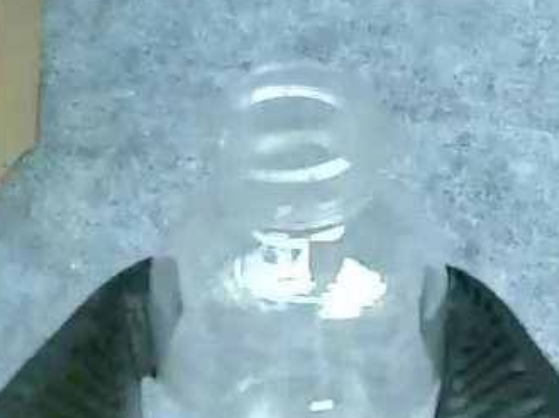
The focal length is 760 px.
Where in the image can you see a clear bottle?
[295, 178]

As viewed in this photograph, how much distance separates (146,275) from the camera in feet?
0.410

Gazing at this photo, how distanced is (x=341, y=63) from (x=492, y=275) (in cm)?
7.7

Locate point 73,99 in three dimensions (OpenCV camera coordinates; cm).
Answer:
(-5.5, -3.0, 20.8)

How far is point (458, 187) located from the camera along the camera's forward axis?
0.213 m

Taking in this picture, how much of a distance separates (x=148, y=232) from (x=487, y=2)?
0.369ft

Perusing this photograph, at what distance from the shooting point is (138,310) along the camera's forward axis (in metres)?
0.116

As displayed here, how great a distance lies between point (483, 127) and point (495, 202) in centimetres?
2.2

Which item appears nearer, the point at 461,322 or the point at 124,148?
the point at 461,322

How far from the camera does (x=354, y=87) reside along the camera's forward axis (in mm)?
204

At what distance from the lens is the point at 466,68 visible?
20.1cm

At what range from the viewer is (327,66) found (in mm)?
202

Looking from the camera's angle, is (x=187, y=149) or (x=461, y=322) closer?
(x=461, y=322)

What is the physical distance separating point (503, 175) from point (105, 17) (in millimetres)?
116

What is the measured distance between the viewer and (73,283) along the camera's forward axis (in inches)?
8.87

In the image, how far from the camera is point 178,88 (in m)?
0.206

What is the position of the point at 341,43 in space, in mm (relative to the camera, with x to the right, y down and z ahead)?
(16, -44, 200)

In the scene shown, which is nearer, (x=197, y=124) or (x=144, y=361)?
(x=144, y=361)
